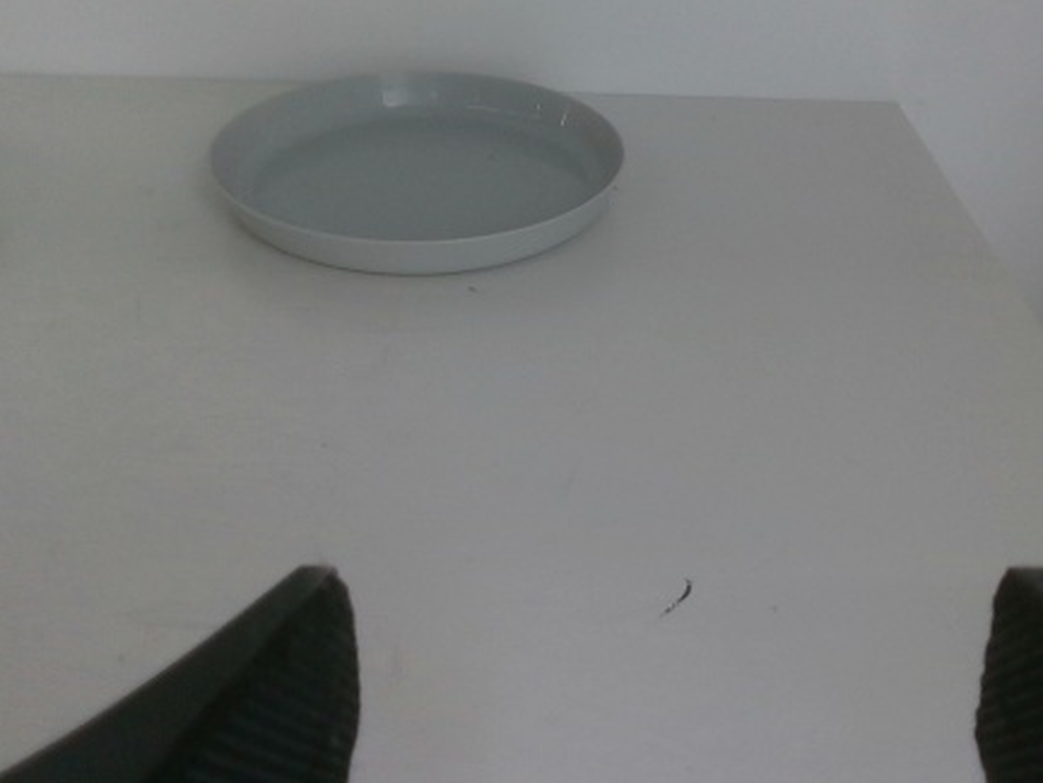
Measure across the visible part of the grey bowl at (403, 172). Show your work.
Physical span ≈ 18.1 cm
Edge pixels: (213, 173), (617, 173)
Apparent span = 617 - 213 = 404 px
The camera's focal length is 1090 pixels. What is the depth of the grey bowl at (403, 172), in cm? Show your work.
Depth = focal length · physical span / apparent span = 1090 · 18.1 / 404 = 48.8 cm
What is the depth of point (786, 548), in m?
0.328
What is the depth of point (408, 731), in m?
0.272
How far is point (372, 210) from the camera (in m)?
0.490
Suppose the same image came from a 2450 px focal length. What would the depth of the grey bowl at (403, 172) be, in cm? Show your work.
Depth = focal length · physical span / apparent span = 2450 · 18.1 / 404 = 109.8 cm
